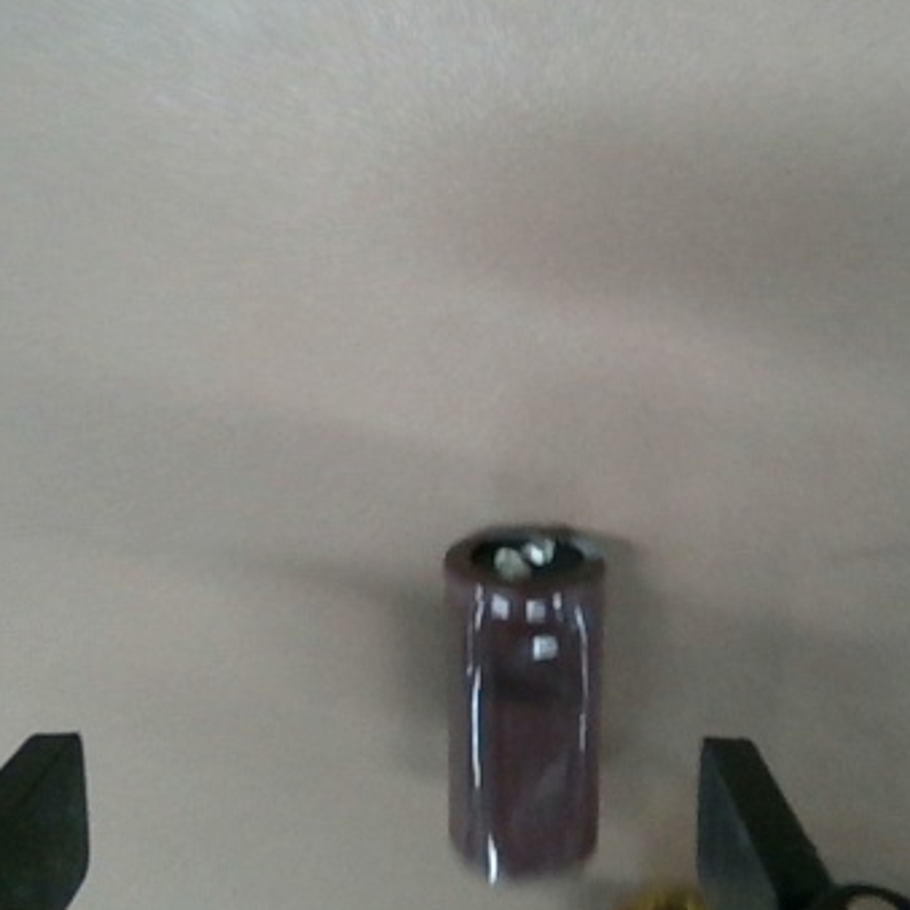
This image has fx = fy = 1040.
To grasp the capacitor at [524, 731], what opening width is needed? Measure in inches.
1.1 inches.

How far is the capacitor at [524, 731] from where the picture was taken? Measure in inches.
7.4 inches.

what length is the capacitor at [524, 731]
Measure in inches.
2.6 inches.

